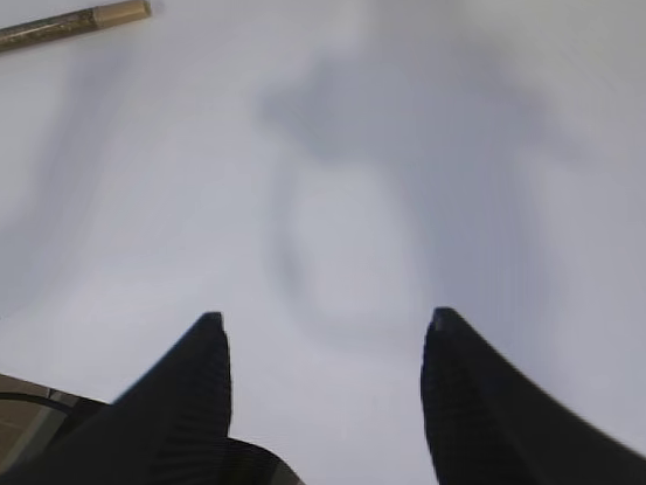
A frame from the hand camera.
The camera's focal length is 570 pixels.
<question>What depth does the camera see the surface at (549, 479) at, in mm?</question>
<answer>Approx. 66 millimeters.</answer>
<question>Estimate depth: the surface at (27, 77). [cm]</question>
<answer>Approx. 37.0 centimeters.</answer>
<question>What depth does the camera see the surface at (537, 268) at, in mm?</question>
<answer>Approx. 349 millimeters.</answer>
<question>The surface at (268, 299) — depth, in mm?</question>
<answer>Approx. 363 millimeters.</answer>
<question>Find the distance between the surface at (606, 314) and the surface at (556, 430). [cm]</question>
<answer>Approx. 30.4 centimeters.</answer>
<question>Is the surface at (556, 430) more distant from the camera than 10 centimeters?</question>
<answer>No.</answer>
